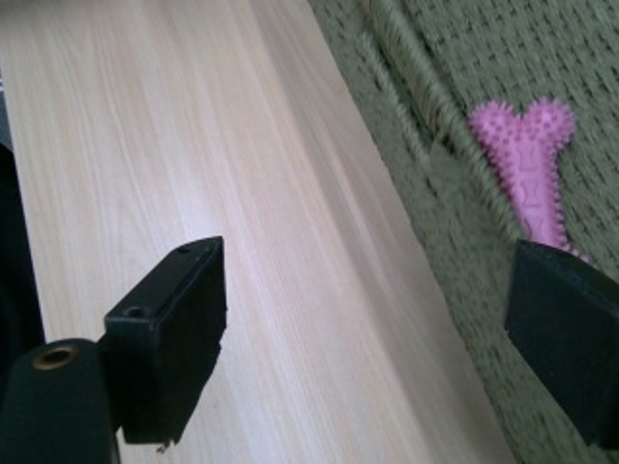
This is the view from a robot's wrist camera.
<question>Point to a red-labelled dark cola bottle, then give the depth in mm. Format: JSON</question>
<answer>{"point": null, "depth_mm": null}</answer>
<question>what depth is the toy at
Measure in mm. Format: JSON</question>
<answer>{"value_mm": 216}</answer>
